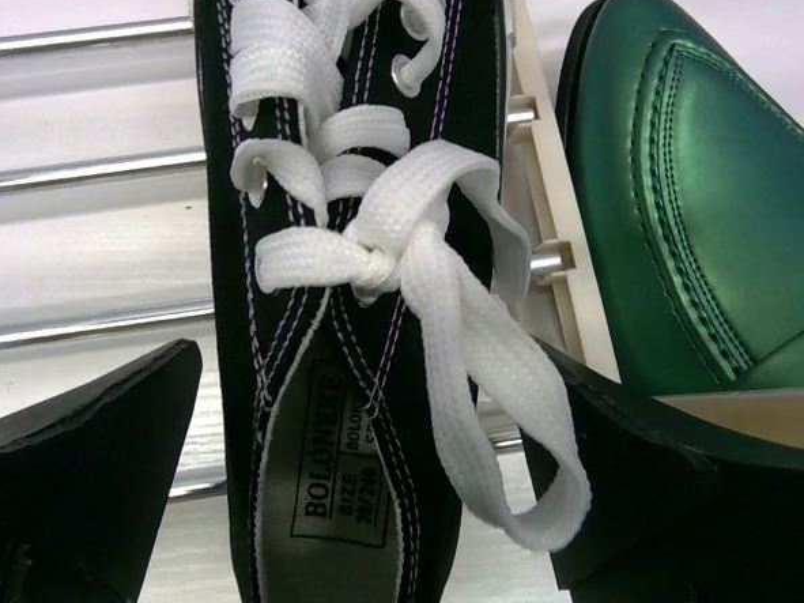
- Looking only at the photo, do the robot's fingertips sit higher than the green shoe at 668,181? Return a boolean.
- false
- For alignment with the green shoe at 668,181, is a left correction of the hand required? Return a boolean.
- false
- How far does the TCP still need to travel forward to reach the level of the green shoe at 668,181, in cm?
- around 5.4 centimetres
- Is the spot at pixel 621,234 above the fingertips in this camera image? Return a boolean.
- true
